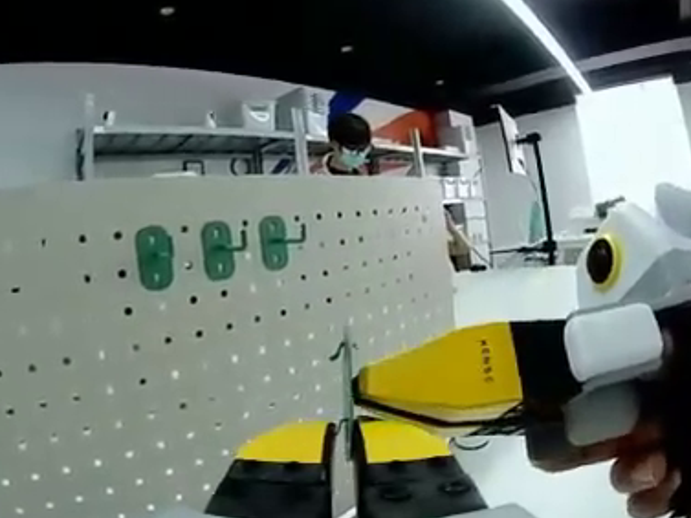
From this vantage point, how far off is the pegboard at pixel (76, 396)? 20 centimeters.
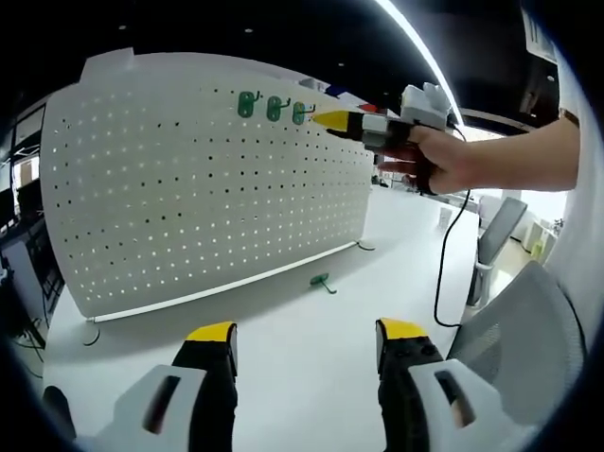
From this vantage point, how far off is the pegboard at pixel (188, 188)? 25 centimeters.
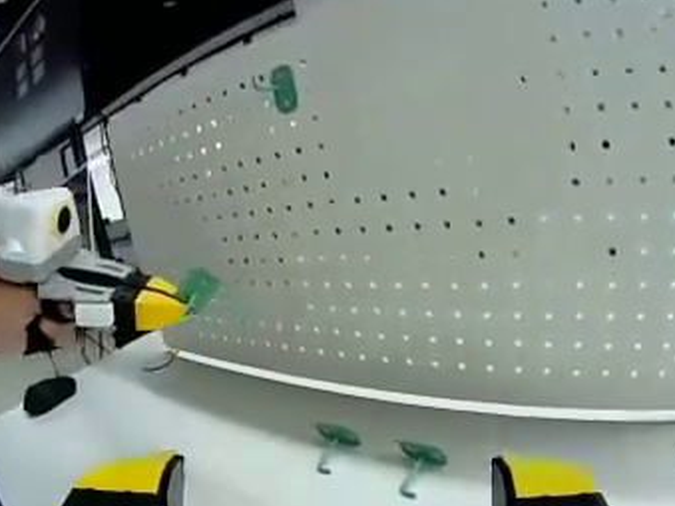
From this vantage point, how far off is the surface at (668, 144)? 22 centimeters.
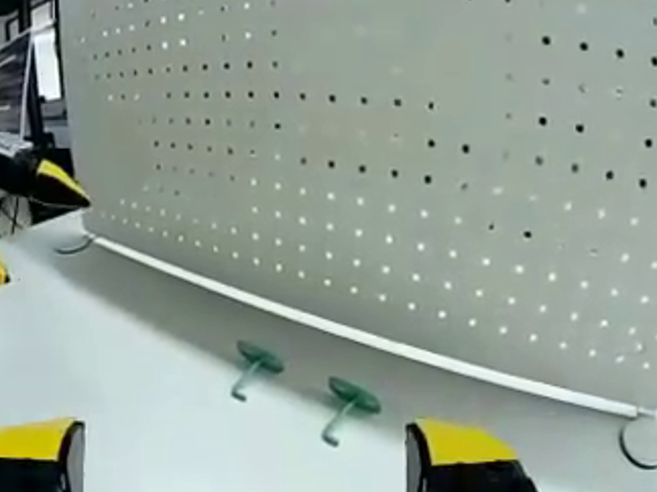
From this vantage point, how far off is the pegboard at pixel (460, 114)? 27 centimeters.
